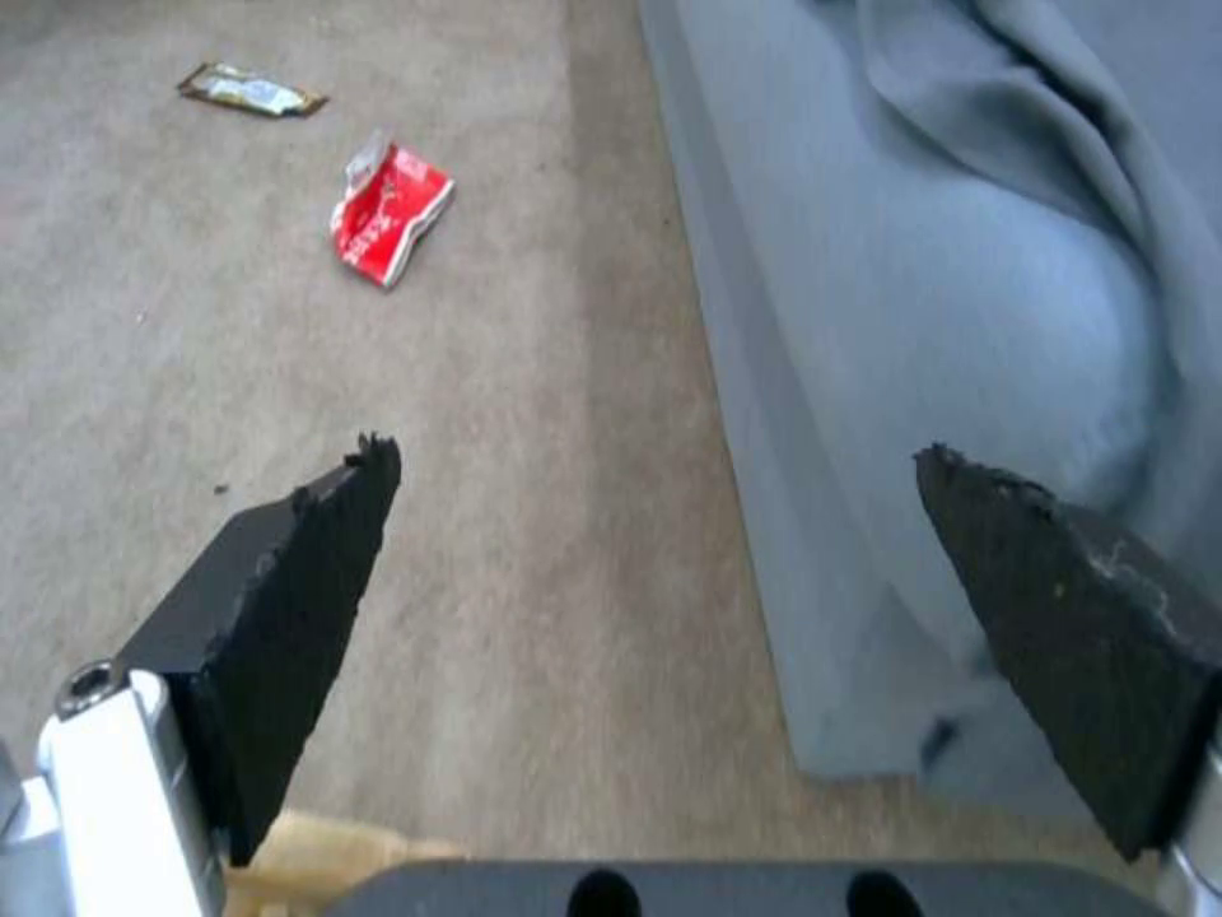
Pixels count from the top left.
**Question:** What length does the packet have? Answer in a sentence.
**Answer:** The longest measurement of the packet is around 15.3 cm.

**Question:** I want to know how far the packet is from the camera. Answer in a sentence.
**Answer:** From where the picture was taken, the packet is about 69.4 cm away.

